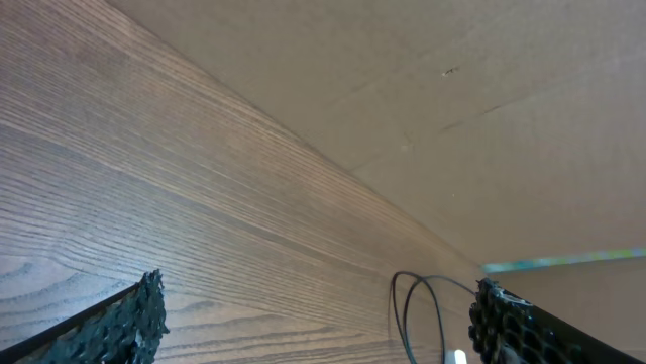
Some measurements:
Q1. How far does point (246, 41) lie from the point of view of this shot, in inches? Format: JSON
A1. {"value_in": 14.4}

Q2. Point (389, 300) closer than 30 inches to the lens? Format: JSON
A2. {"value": true}

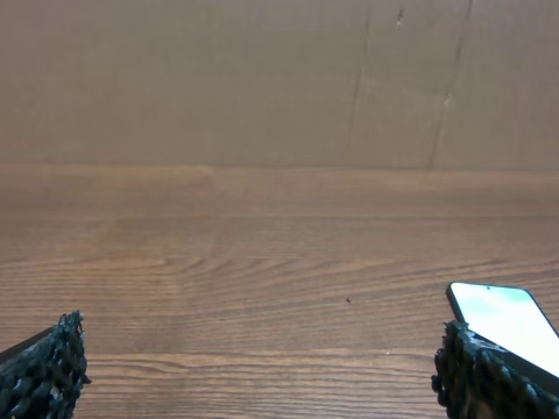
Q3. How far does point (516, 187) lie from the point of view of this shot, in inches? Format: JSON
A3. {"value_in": 22.8}

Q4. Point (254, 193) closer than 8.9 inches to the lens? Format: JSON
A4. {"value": false}

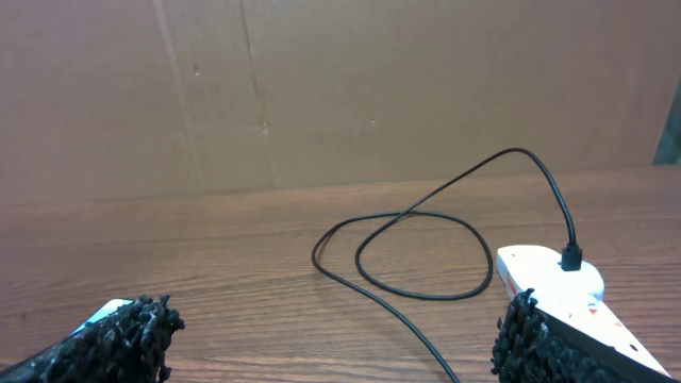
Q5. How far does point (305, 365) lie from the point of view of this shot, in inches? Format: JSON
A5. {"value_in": 11.7}

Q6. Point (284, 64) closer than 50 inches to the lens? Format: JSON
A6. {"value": true}

